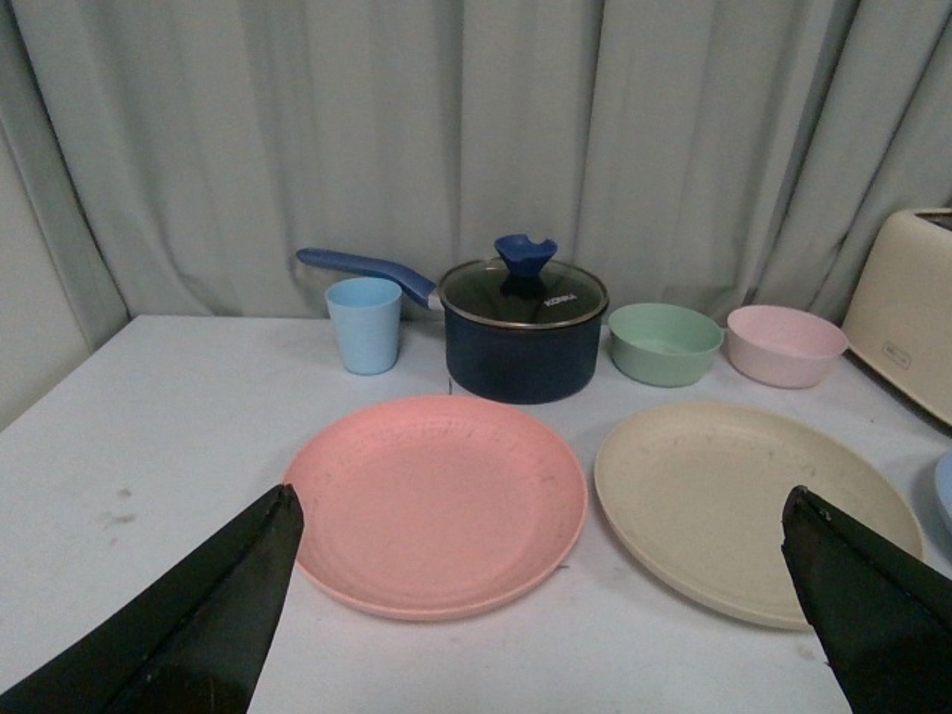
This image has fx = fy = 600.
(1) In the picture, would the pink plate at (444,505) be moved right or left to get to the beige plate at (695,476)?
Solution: right
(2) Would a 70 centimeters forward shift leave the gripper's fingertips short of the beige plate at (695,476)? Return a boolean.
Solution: False
